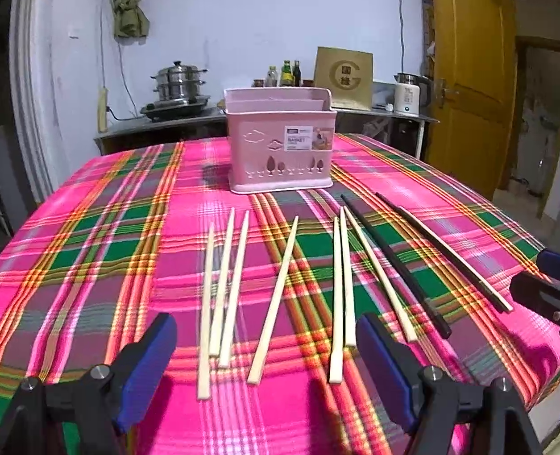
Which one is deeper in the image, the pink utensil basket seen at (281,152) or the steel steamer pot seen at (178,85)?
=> The steel steamer pot
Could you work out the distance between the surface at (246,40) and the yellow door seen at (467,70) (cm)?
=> Around 139.7cm
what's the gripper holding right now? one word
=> Nothing
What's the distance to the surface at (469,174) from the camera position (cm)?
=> Around 157.7cm
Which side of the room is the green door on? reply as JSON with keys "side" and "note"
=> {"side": "right", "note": "the door is yellow-brown, not green"}
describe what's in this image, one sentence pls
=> Several light-colored chopsticks and a couple of dark ones are laid out on a bright plaid tablecloth in front of a pink plastic container, with gripper parts at the frame edges and a metal pot on a counter behind.
